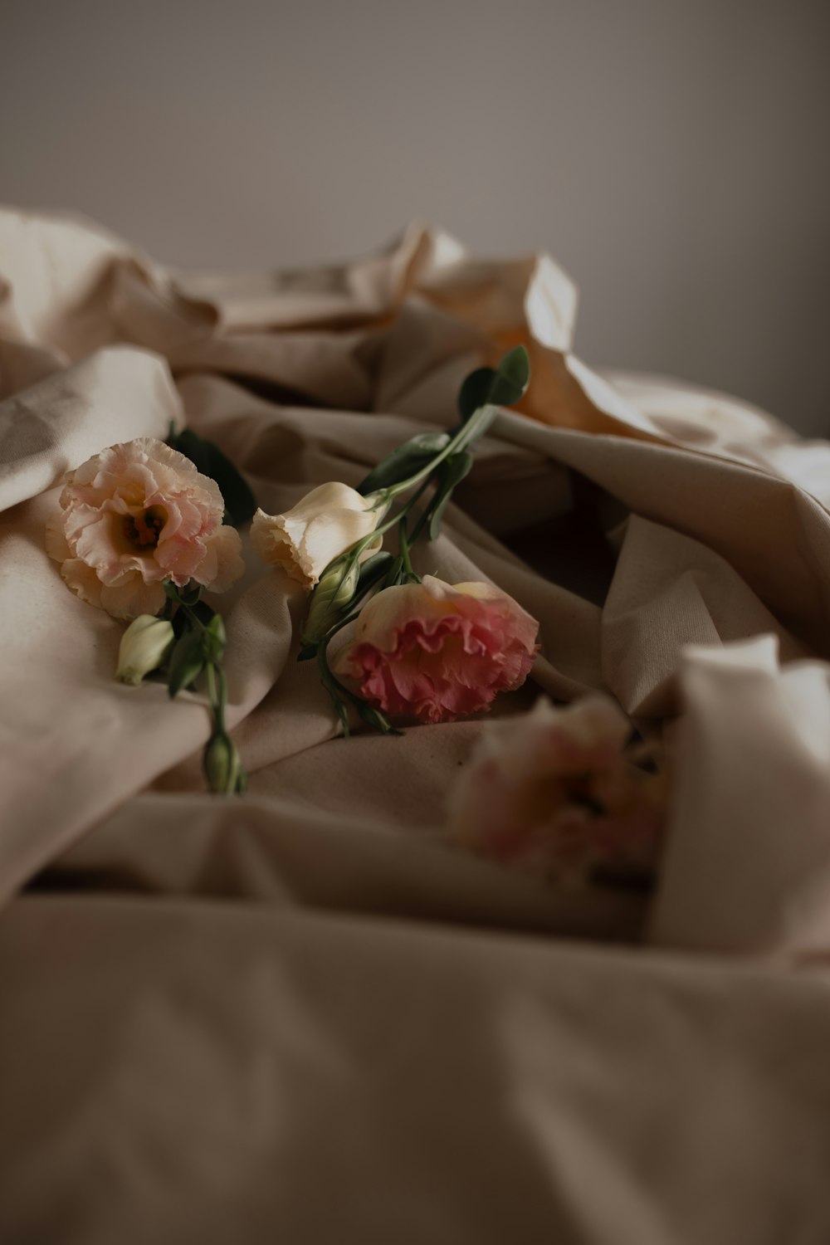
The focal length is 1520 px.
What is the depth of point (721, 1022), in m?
0.39
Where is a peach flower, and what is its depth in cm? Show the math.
Position in the image: (559, 794)
Opposite edges: (456, 784), (663, 804)
Size in the image = sqrt((663 - 456)^2 + (804 - 784)^2) = 208 px
True size ≈ 5.7 cm
Depth = focal length * true size / size in the image = 1520 * 5.7 / 208 = 41.7 cm
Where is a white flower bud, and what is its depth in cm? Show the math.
Position in the image: (316, 530)
Opposite edges: (258, 553), (383, 505)
Size in the image = sqrt((383 - 258)^2 + (553 - 505)^2) = 134 px
True size ≈ 4.6 cm
Depth = focal length * true size / size in the image = 1520 * 4.6 / 134 = 52.2 cm
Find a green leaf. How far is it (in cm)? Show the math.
Position in the image: (218, 473)
Opposite edges: (182, 430), (251, 518)
Size in the image = sqrt((251 - 182)^2 + (518 - 430)^2) = 112 px
True size ≈ 4.6 cm
Depth = focal length * true size / size in the image = 1520 * 4.6 / 112 = 62.4 cm
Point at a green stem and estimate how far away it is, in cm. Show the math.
Position in the image: (444, 453)
Opposite edges: (388, 500), (489, 408)
Size in the image = sqrt((489 - 388)^2 + (500 - 408)^2) = 137 px
True size ≈ 5.5 cm
Depth = focal length * true size / size in the image = 1520 * 5.5 / 137 = 61.0 cm
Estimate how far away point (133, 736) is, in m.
0.47
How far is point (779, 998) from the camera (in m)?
0.39
